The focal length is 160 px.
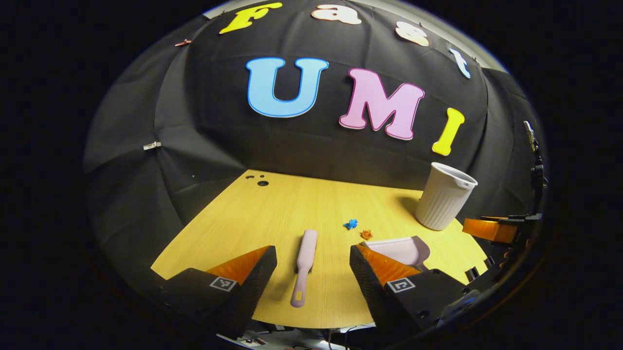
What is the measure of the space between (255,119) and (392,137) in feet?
1.954

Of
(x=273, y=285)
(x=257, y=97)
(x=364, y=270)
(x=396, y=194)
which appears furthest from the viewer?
(x=396, y=194)

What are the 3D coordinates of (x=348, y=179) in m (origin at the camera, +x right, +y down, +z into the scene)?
(0.178, 0.004, 0.749)

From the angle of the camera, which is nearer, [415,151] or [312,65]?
[312,65]

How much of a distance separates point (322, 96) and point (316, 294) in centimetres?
69.3

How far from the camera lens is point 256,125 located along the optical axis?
60.2 centimetres

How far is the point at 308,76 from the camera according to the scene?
471 millimetres

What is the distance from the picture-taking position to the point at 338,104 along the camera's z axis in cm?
54.1

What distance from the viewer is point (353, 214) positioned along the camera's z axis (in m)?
0.526

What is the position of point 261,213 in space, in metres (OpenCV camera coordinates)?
(-0.166, 0.127, 0.478)

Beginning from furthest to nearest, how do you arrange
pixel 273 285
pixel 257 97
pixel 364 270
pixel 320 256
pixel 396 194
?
pixel 396 194 → pixel 257 97 → pixel 320 256 → pixel 273 285 → pixel 364 270

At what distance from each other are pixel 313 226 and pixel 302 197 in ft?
0.572

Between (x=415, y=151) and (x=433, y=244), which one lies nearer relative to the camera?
(x=433, y=244)

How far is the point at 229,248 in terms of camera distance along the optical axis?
1.063 feet

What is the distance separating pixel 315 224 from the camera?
1.526 ft

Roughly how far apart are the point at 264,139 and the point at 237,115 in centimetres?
17.9

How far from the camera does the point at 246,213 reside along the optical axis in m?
0.462

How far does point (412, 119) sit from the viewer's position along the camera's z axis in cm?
52.4

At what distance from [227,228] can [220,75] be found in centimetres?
71.1

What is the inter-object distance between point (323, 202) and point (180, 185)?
673mm

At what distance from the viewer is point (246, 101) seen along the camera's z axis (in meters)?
0.540

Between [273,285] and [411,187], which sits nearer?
[273,285]

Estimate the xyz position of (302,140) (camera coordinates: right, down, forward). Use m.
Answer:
(-0.042, -0.183, 0.636)
